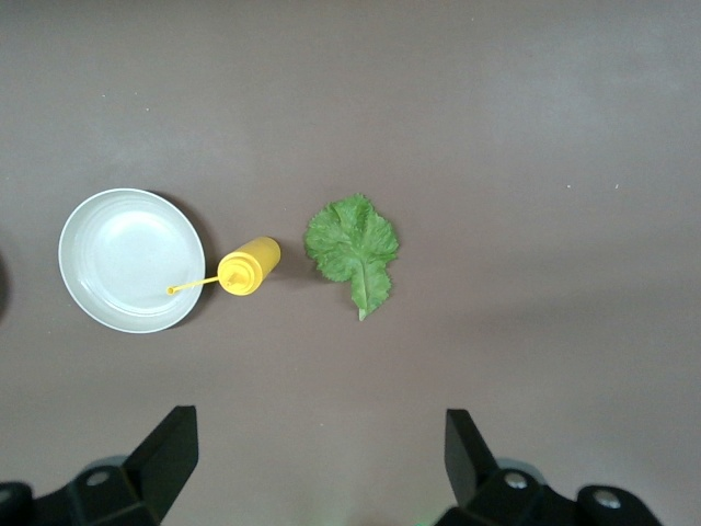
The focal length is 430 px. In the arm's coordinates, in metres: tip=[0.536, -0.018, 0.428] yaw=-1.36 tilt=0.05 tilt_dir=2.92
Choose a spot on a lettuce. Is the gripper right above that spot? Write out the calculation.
Lettuce: at (351, 247)
Going straight down, the gripper lands at: (347, 261)
Offset right in the picture: about 0.004 m
Offset up in the picture: about 0.020 m
Picture right, in the arm's axes = (cos(yaw), sin(yaw)) = (cos(-1.36), sin(-1.36)) = (0.209, -0.978)
Picture up, in the arm's axes = (-sin(yaw), cos(yaw)) = (0.978, 0.209)
Move = offset right * picture right + offset up * picture up = 0.004 * (0.209, -0.978) + 0.020 * (0.978, 0.209) = (0.020, 0.000) m
New position = tip + move = (0.536, -0.018) + (0.020, 0.000) = (0.556, -0.018) m
Distance to move = sqrt(0.020^2 + 0.000^2) = 0.02000 m
Lined up (within 0.02 m)? 0.02000 >= 0.02, so no
